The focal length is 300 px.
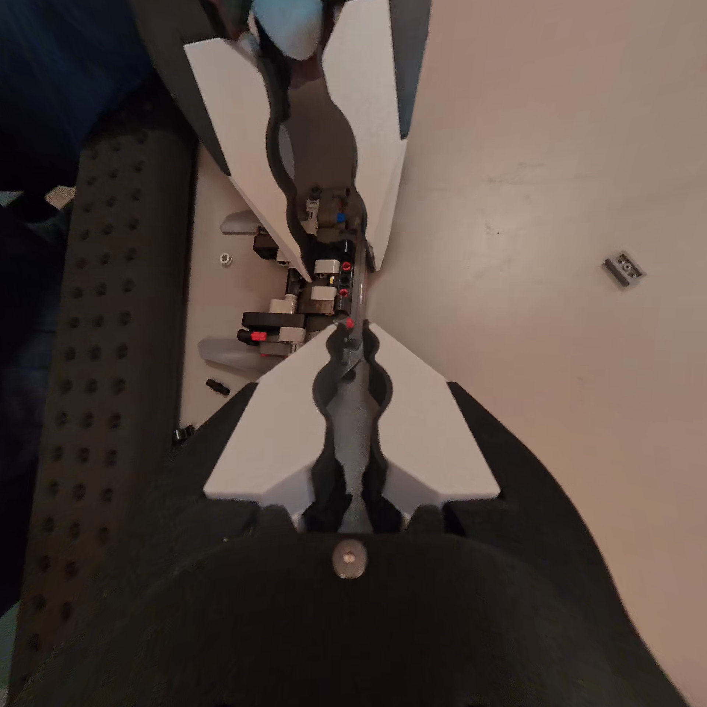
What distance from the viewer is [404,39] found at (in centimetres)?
10.0

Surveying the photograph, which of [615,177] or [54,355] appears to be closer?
[615,177]

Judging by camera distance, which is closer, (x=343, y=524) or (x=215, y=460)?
(x=215, y=460)

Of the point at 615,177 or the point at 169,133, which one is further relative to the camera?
the point at 169,133

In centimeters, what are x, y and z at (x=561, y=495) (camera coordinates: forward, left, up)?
(6.3, -4.5, -3.0)

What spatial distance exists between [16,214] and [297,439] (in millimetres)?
644

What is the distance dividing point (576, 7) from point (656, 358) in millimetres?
202

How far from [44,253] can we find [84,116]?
105 millimetres

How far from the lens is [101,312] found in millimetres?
197

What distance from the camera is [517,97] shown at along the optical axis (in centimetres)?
17.0

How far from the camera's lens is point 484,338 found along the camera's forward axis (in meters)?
0.16

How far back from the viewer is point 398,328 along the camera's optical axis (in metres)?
0.17

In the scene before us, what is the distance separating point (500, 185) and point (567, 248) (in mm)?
50

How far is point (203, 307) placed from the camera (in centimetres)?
20.5

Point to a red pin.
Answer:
[350,323]

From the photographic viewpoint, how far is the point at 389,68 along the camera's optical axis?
0.345ft

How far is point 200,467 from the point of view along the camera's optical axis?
2.67 inches

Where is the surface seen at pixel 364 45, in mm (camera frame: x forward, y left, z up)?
(102, -4, 106)
